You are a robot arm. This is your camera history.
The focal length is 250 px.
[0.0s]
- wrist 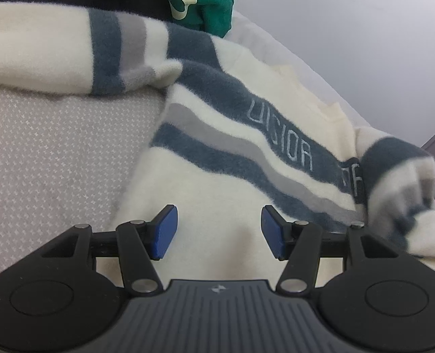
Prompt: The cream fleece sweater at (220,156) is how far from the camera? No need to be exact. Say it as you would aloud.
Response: two hundred twenty-nine millimetres

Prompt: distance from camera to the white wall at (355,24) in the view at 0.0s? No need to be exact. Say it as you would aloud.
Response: one thousand two hundred forty-five millimetres

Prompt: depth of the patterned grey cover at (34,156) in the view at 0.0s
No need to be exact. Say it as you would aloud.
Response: one hundred fifty-four millimetres

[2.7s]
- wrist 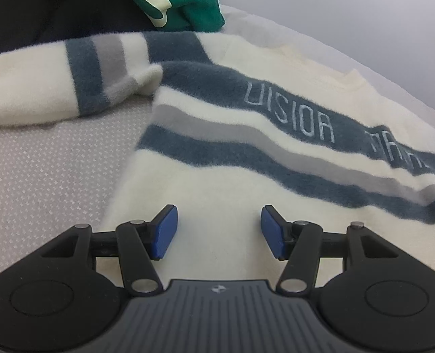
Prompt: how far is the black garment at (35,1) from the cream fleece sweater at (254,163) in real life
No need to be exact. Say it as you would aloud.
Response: three hundred millimetres

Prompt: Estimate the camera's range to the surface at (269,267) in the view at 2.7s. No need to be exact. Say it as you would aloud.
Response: one hundred fifty-three millimetres

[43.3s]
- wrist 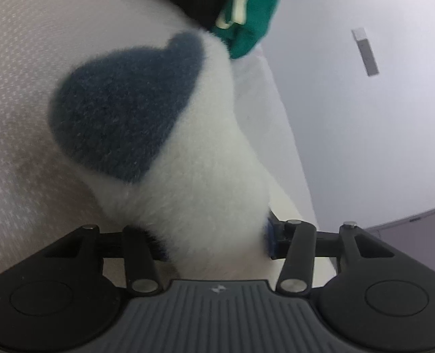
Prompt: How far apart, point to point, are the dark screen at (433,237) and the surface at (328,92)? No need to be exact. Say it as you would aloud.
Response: one thousand four hundred ninety-one millimetres

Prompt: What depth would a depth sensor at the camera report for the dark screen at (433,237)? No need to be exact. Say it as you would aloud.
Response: one thousand four hundred thirty-nine millimetres

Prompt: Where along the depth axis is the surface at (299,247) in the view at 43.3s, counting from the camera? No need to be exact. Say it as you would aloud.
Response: eighty-seven millimetres

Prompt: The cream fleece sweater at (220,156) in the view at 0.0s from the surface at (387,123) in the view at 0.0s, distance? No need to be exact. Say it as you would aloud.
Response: one thousand nine hundred ten millimetres

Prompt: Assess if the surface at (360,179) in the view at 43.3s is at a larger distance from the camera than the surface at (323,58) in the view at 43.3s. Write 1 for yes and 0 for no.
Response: 1

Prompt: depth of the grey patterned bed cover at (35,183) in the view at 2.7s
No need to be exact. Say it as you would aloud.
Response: one hundred sixty-eight millimetres

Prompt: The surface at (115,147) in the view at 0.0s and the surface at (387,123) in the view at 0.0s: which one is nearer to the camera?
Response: the surface at (115,147) in the view at 0.0s

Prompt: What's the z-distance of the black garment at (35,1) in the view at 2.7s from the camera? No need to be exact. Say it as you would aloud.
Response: one hundred seventy-seven millimetres

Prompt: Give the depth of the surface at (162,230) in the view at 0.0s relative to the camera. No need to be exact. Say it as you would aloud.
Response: one hundred ten millimetres

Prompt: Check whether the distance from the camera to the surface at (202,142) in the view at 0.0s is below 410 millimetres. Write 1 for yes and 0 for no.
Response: 1

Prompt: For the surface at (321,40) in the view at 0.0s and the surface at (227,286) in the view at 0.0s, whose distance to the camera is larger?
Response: the surface at (321,40) in the view at 0.0s

